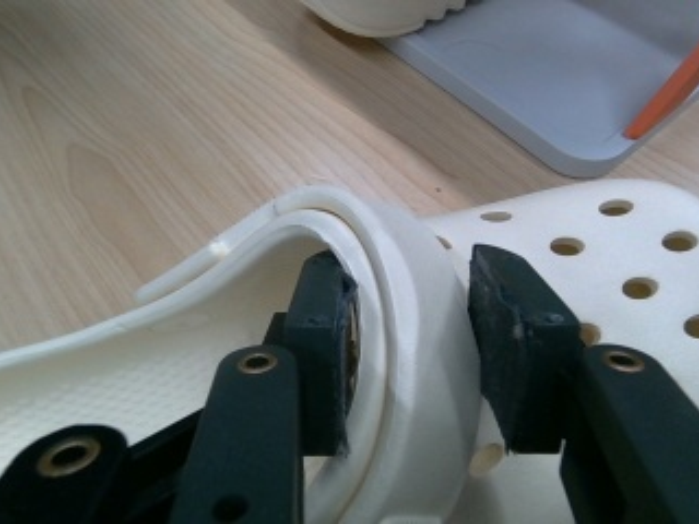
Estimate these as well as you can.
Give the depth of pixel 132,302 relative to the camera.
8.0 inches
What's the depth of the grey base tray @ 566,77 in this frame?
9.5 inches
Let me know whether the loose cream clog @ 621,252 is farther from the camera than 1.8 inches. Reply YES or NO.
YES
How far from the camera would you say pixel 160,118 is?
10.1 inches
How far is the grey base tray @ 566,77 away from pixel 132,302?
9.3 inches
How far is the loose cream clog @ 621,252 to pixel 158,367?
5.8 inches
How far into the scene is pixel 660,407, counting from the camera?
2.3 inches
